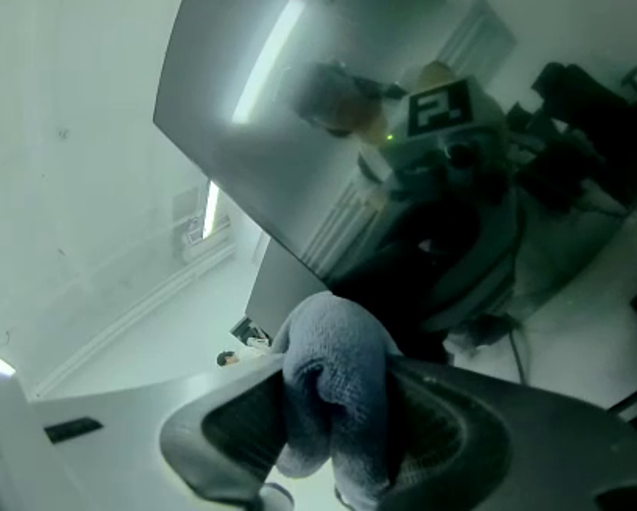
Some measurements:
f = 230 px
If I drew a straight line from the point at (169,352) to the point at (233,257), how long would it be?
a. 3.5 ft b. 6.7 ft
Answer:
b
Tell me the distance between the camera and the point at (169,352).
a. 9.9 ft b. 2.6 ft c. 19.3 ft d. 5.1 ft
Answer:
a
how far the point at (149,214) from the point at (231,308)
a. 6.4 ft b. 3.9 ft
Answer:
a
